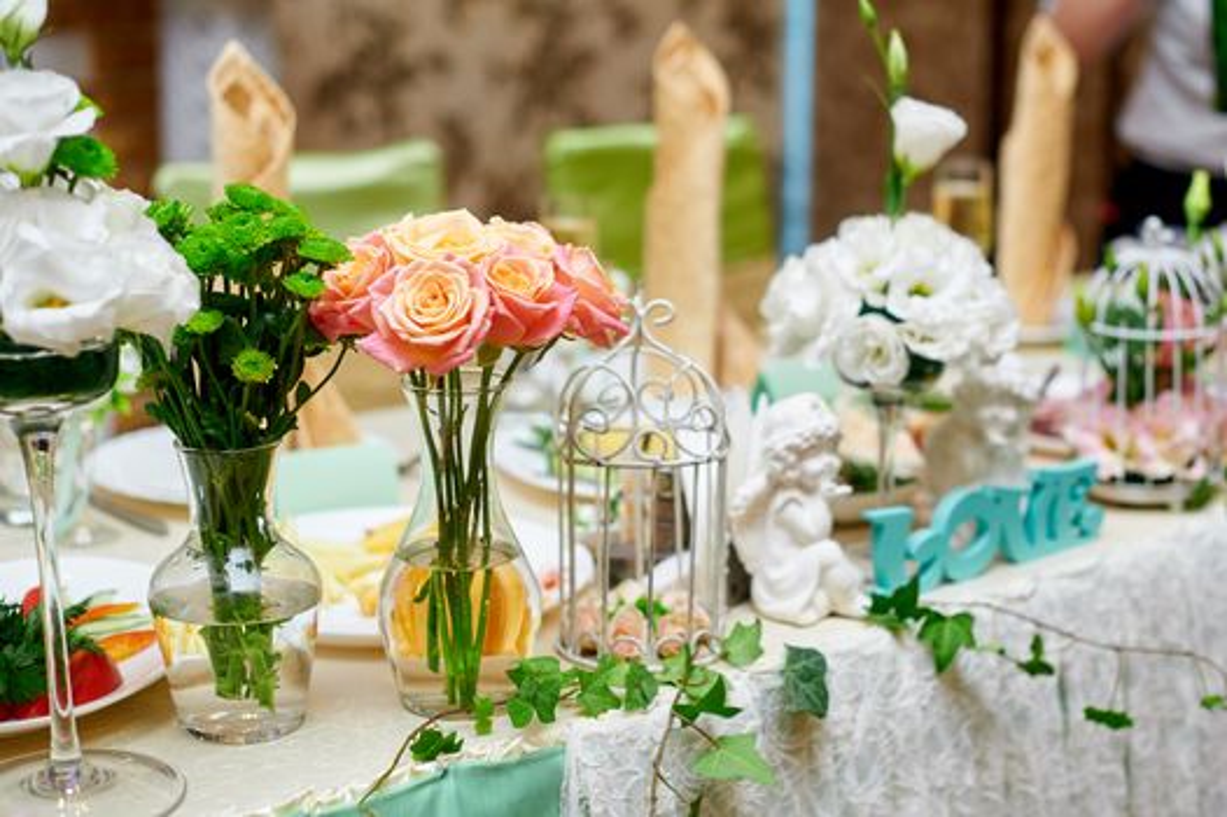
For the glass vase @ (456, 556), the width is 0.07 m.
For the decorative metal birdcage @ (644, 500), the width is 0.10 m.
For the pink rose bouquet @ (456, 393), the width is 0.17 m.
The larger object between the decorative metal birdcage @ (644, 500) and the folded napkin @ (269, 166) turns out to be the folded napkin.
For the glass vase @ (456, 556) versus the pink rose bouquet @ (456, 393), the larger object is the pink rose bouquet.
